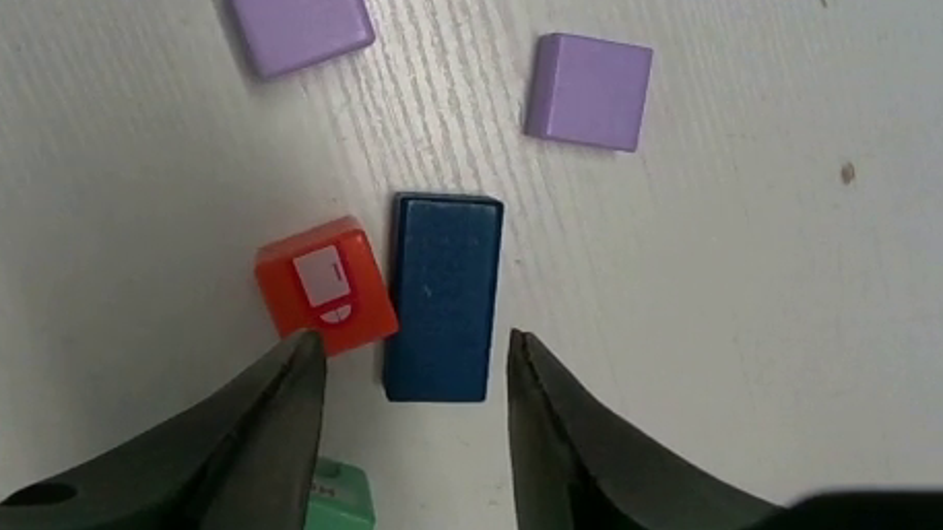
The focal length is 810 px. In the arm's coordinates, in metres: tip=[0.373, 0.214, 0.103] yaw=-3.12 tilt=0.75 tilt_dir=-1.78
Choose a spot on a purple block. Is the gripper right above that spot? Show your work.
Purple block: at (304, 17)
Spot straight below the gripper: (374, 288)
Error right in the picture ≈ -0.017 m
Error up in the picture ≈ 0.066 m
Picture right, in the arm's axes = (cos(yaw), sin(yaw)) = (cos(-3.12), sin(-3.12)) = (-1.000, -0.022)
Picture up, in the arm's axes = (-sin(yaw), cos(yaw)) = (0.022, -1.000)
Move = error right · picture right + error up · picture up = -0.017 · (-1.000, -0.022) + 0.066 · (0.022, -1.000) = (0.018, -0.066) m
Target = tip + move = (0.373, 0.214) + (0.018, -0.066) = (0.391, 0.148) m
Length of the move = √(0.018² + (-0.066)²) = 0.068 m
Lined up (within 0.02 m)? 0.068 ≥ 0.02, so no
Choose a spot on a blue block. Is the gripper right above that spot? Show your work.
Blue block: at (444, 234)
Spot straight below the gripper: (374, 288)
Error right in the picture ≈ 0.021 m
Error up in the picture ≈ 0.012 m
Picture right, in the arm's axes = (cos(yaw), sin(yaw)) = (cos(-3.12), sin(-3.12)) = (-1.000, -0.022)
Picture up, in the arm's axes = (-sin(yaw), cos(yaw)) = (0.022, -1.000)
Move = error right · picture right + error up · picture up = 0.021 · (-1.000, -0.022) + 0.012 · (0.022, -1.000) = (-0.021, -0.012) m
Target = tip + move = (0.373, 0.214) + (-0.021, -0.012) = (0.352, 0.202) m
Length of the move = √((-0.021)² + (-0.012)²) = 0.024 m
Lined up (within 0.02 m)? 0.024 ≥ 0.02, so no
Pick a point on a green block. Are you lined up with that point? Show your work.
Green block: at (339, 516)
Spot straight below the gripper: (374, 288)
Error right in the picture ≈ -0.010 m
Error up in the picture ≈ -0.064 m
Picture right, in the arm's axes = (cos(yaw), sin(yaw)) = (cos(-3.12), sin(-3.12)) = (-1.000, -0.022)
Picture up, in the arm's axes = (-sin(yaw), cos(yaw)) = (0.022, -1.000)
Move = error right · picture right + error up · picture up = -0.010 · (-1.000, -0.022) + (-0.064) · (0.022, -1.000) = (0.009, 0.064) m
Target = tip + move = (0.373, 0.214) + (0.009, 0.064) = (0.382, 0.278) m
Length of the move = √(0.009² + 0.064²) = 0.065 m
Lined up (within 0.02 m)? 0.065 ≥ 0.02, so no
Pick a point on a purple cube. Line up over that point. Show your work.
Purple cube: at (593, 83)
Spot straight below the gripper: (374, 288)
Error right in the picture ≈ 0.063 m
Error up in the picture ≈ 0.053 m
Picture right, in the arm's axes = (cos(yaw), sin(yaw)) = (cos(-3.12), sin(-3.12)) = (-1.000, -0.022)
Picture up, in the arm's axes = (-sin(yaw), cos(yaw)) = (0.022, -1.000)
Move = error right · picture right + error up · picture up = 0.063 · (-1.000, -0.022) + 0.053 · (0.022, -1.000) = (-0.062, -0.054) m
Target = tip + move = (0.373, 0.214) + (-0.062, -0.054) = (0.311, 0.160) m
Length of the move = √((-0.062)² + (-0.054)²) = 0.082 m
Lined up before moving (within 0.02 m)? 0.082 ≥ 0.02, so no
